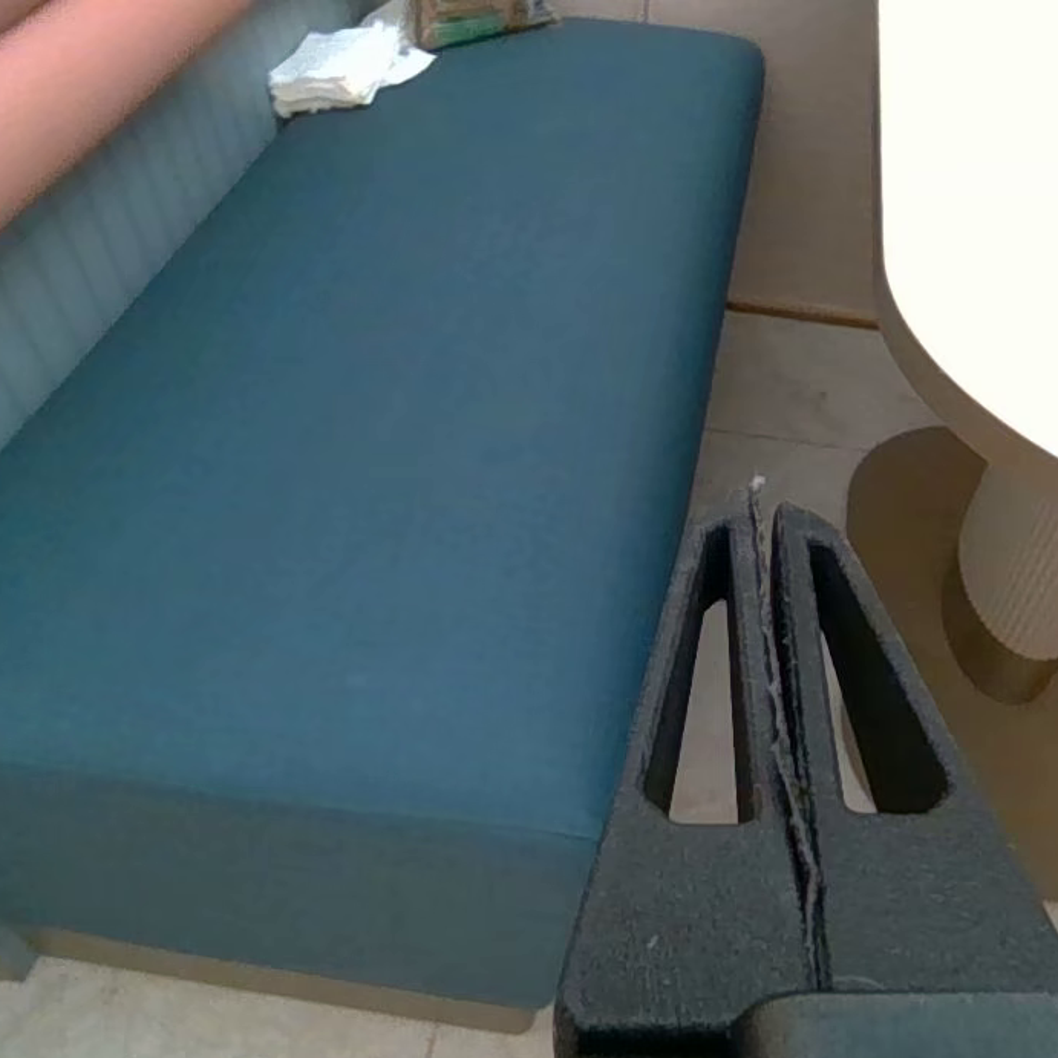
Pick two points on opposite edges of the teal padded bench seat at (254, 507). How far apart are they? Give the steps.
Actual size ≈ 88.3 cm
Opposite edges: (142, 950), (356, 112)
Size in pixels = √((356 - 142)² + (950 - 112)²) = 865 px
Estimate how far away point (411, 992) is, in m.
0.870
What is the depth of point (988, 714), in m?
1.199
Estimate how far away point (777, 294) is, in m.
1.754
